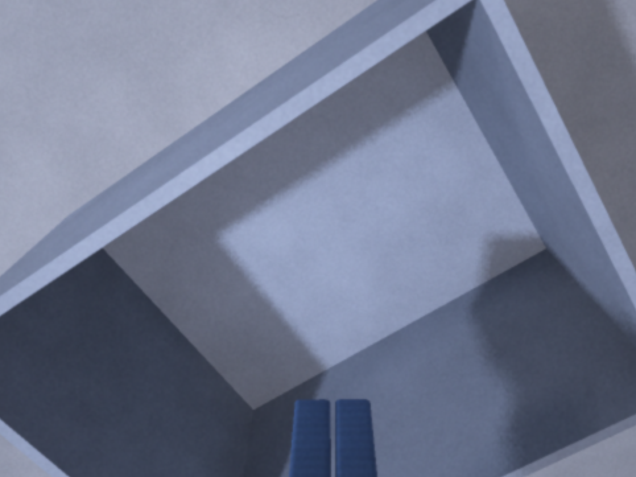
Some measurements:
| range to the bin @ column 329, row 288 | 18.5 centimeters |
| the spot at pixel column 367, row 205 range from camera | 17.1 centimeters |
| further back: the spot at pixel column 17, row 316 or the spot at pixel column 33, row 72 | the spot at pixel column 33, row 72 |
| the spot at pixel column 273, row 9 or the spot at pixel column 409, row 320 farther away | the spot at pixel column 409, row 320 |
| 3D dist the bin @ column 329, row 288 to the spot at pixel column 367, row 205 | 3.4 centimeters |
